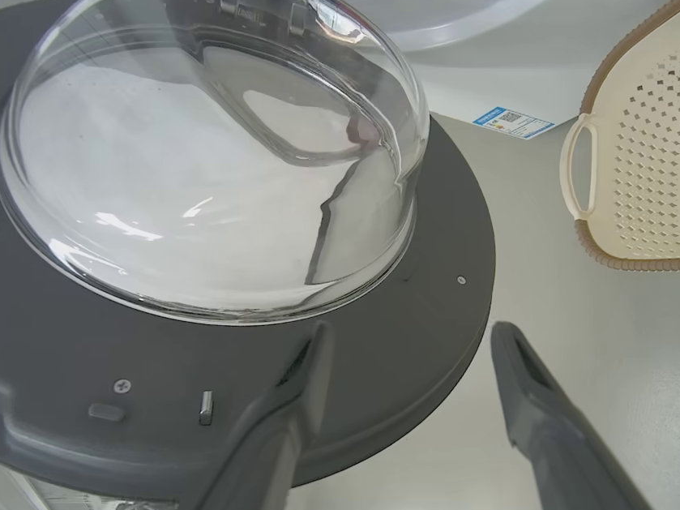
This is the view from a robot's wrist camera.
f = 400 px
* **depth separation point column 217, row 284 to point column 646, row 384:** 18 cm
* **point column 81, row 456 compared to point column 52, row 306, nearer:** Point column 81, row 456
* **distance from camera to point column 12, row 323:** 23 cm
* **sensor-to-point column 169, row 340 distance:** 24 cm
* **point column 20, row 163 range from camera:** 26 cm
